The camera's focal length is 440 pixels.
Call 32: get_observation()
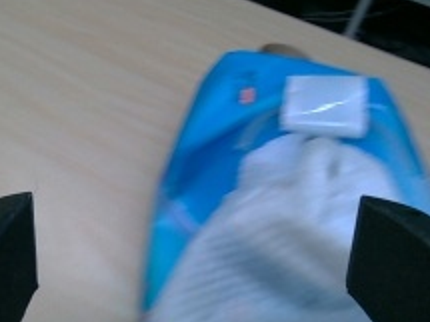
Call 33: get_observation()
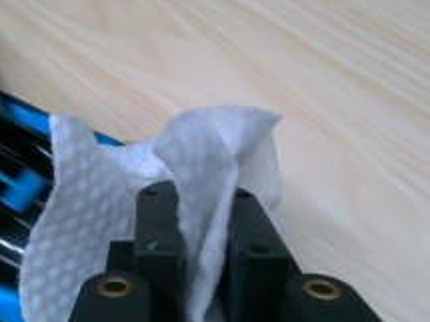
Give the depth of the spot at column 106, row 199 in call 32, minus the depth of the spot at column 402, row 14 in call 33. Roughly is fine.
47 mm
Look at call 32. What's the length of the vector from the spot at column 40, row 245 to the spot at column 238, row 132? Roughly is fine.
117 mm
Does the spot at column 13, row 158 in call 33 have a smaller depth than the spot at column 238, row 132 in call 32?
Yes
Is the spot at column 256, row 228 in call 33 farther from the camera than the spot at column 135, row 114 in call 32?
No
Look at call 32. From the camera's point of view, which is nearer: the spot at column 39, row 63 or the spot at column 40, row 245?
The spot at column 40, row 245
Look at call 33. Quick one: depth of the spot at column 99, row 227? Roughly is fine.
90 mm
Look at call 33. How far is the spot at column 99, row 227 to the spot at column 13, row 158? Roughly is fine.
52 mm
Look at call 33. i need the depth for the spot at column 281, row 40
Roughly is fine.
193 mm
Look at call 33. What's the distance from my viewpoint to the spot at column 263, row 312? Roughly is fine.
73 mm
